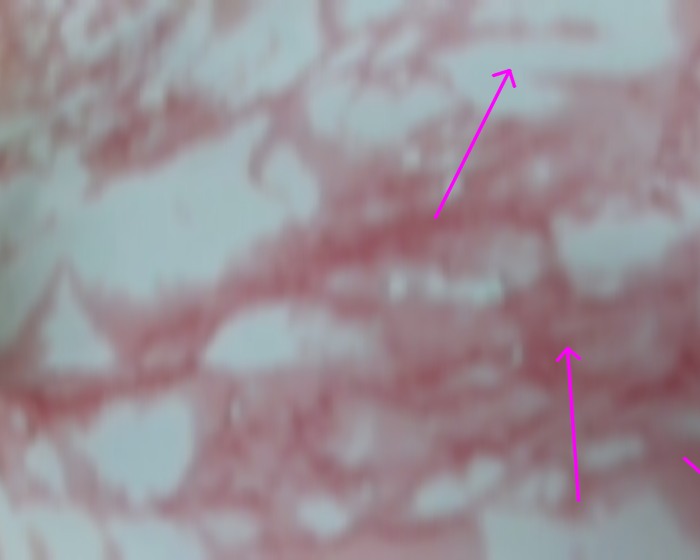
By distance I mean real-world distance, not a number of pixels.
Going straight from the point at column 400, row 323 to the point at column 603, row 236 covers seven centimetres.
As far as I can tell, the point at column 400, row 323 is twenty-three centimetres from the camera.
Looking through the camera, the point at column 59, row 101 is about thirty-seven centimetres away.
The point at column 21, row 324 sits thirty-three centimetres from the camera.
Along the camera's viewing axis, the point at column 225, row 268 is twenty-seven centimetres out.
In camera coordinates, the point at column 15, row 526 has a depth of twenty-nine centimetres.
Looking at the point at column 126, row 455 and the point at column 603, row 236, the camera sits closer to the point at column 603, row 236.
